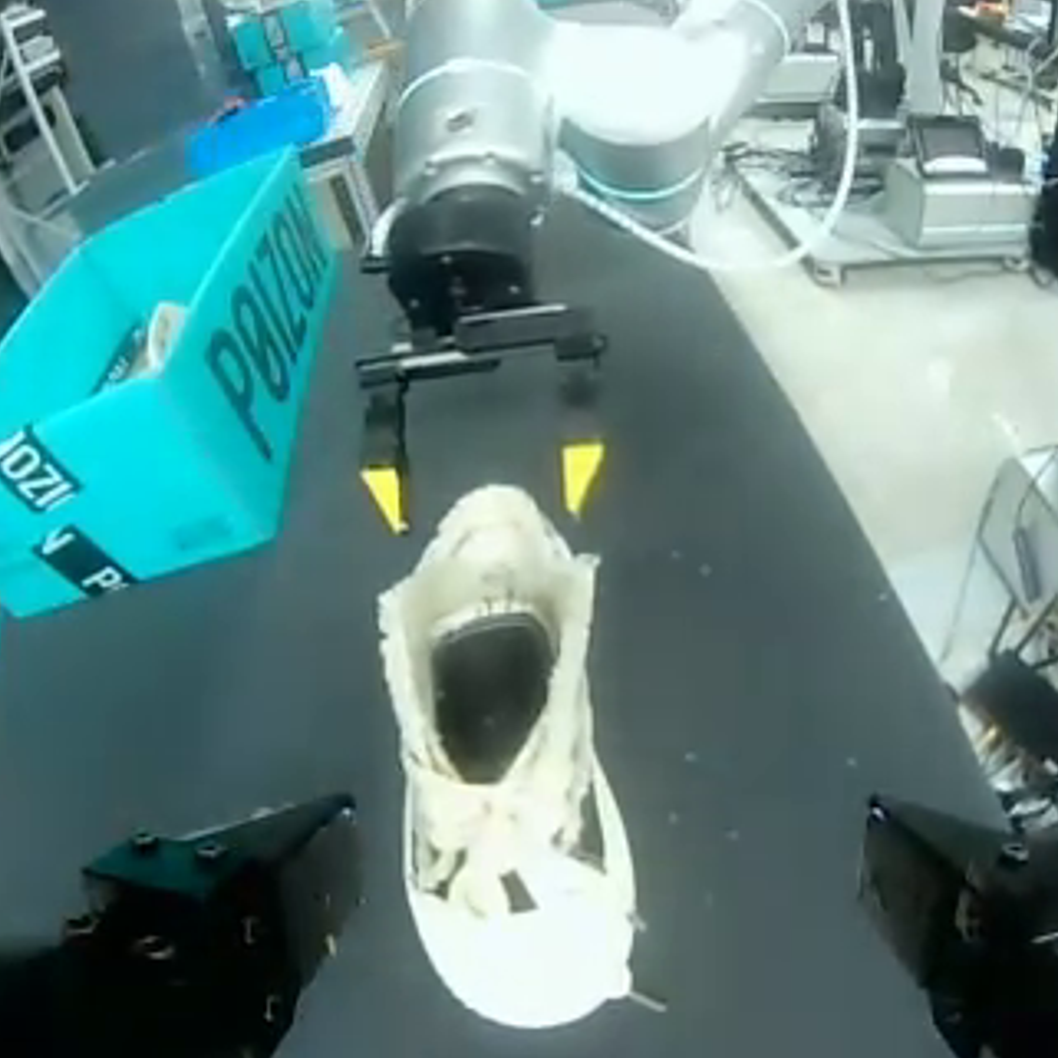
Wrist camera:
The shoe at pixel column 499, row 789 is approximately seven centimetres in width.
